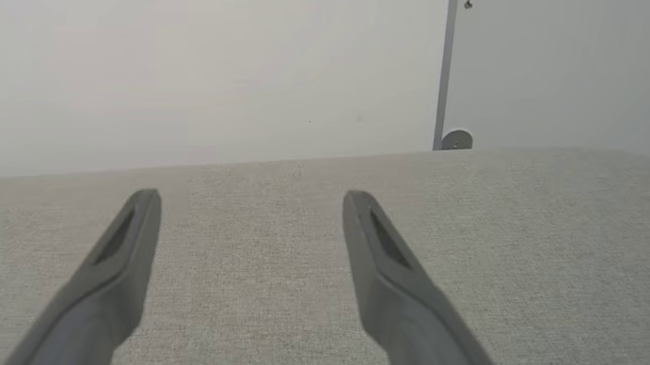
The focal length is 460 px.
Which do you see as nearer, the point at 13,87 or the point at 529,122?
the point at 13,87

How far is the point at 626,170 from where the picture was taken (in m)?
0.446

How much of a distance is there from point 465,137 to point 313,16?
30.4 cm

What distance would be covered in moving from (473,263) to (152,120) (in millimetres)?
440

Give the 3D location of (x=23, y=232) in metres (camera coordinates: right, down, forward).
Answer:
(-0.237, 0.042, 0.346)

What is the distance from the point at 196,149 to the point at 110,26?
19.6cm

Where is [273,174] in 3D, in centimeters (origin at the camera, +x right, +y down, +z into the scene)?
(-4.7, -0.7, 42.6)

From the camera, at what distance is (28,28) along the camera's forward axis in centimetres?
51.5

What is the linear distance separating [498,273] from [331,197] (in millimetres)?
130

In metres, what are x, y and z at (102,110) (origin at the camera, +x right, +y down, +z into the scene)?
(-0.294, -0.093, 0.580)

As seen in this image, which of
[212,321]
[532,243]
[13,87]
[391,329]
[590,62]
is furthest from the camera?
[590,62]

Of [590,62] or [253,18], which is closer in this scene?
[253,18]

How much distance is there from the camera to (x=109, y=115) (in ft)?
1.917

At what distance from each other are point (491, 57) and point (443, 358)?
0.668 meters

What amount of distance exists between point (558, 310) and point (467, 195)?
120mm

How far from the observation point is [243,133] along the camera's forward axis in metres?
0.624

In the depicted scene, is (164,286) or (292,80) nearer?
(164,286)

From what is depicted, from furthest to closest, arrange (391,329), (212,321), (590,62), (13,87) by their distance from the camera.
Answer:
(590,62) → (13,87) → (212,321) → (391,329)

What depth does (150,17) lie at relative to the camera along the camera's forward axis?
1.746 ft

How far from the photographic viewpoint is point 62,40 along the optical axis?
0.529m

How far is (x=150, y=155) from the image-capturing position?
619 mm

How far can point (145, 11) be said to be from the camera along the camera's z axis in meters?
0.528

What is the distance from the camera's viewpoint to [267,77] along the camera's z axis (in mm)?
591
